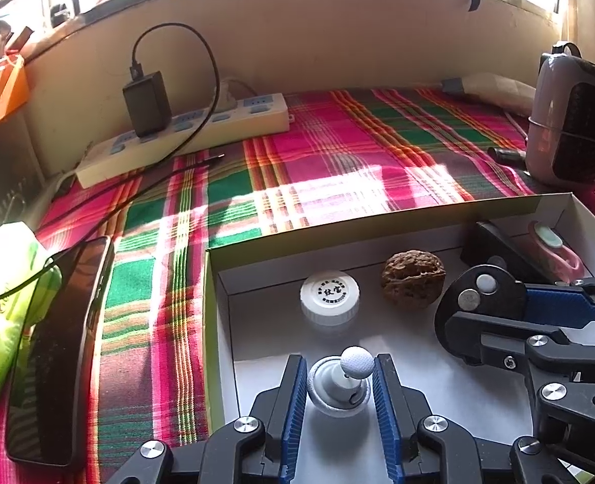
**Question:** Which sits closer to the camera, the point at <288, 387> or the point at <299, 182>, in this frame?
**Answer:** the point at <288, 387>

**Question:** For this image, is the camera closer to the point at <514, 194> or not, when compared with the point at <120, 329>?
**Answer:** no

**Question:** Measure how far the point at <146, 216> and the point at <575, 297> are from each other. A rough figure will do.
**Answer:** 290 millimetres

**Question:** When you look at this photo, can you tell me which of the two, the point at <146, 216> or the point at <575, 297>, is positioned farther away from the camera that took it?
**Answer:** the point at <146, 216>

**Question:** How far off is the point at <304, 288> from whoever took this picture? A rough figure will do.
**Answer:** 142 millimetres

**Question:** Please compute the straight-line distance between the point at <120, 329> and the point at <514, 194>. A rough figure will do.
**Answer:** 309 millimetres

**Question:** I'd like to know the distance between the point at <288, 387> and the point at <304, 288>. A rough figure will do.
**Answer:** 55 millimetres

